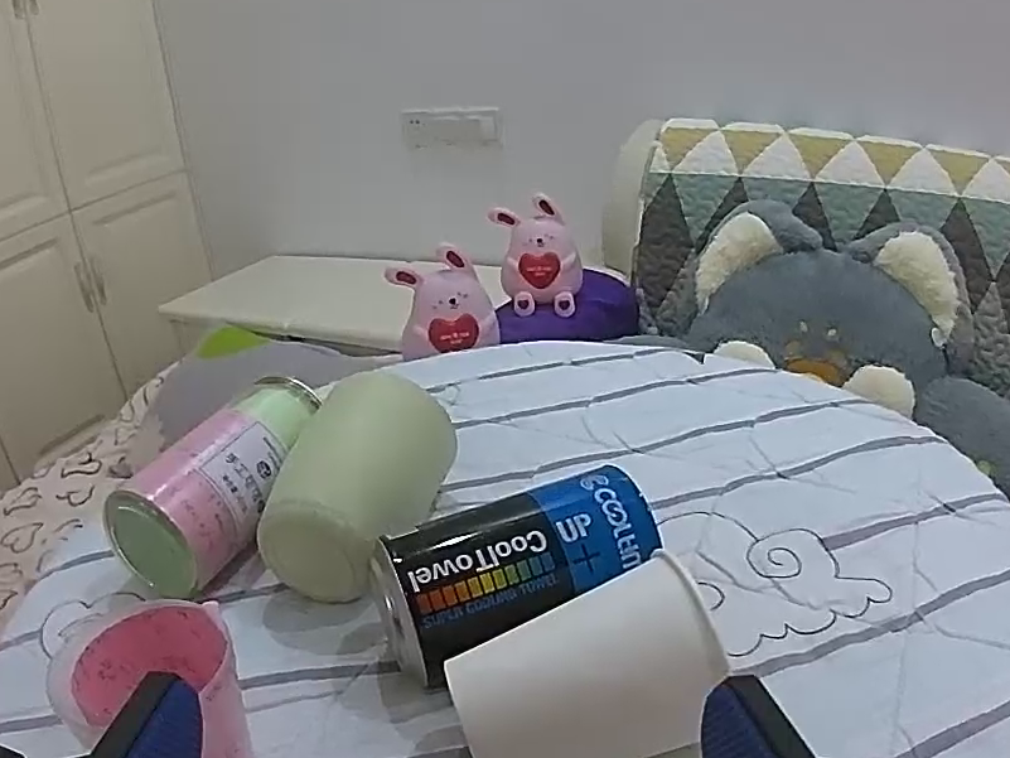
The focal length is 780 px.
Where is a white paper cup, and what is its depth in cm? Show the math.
Pixel: (598, 686)
Endpoints: (465, 734), (715, 632)
Span in the image = √((715 − 465)² + (734 − 632)²) = 270 px
Physical span ≈ 8.6 cm
Distance = focal length × physical span / span in the image = 780 × 8.6 / 270 = 24.8 cm
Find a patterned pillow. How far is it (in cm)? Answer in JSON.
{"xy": [1004, 213], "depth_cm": 80.4}
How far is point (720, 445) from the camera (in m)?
0.441
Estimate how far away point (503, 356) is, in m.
0.587
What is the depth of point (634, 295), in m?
1.132
